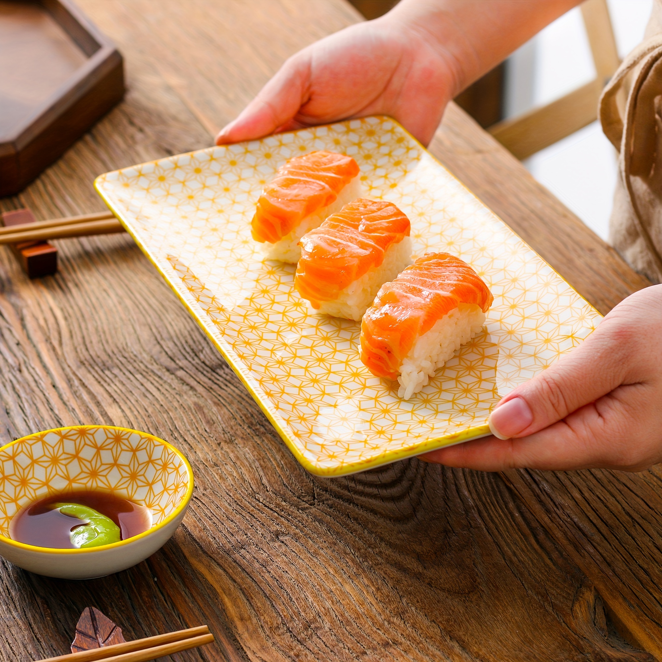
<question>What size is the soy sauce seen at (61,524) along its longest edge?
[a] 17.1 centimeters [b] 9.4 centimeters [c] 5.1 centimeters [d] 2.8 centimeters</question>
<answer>c</answer>
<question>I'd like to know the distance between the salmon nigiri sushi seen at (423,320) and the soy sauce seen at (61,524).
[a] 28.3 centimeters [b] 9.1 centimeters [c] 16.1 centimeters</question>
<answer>c</answer>
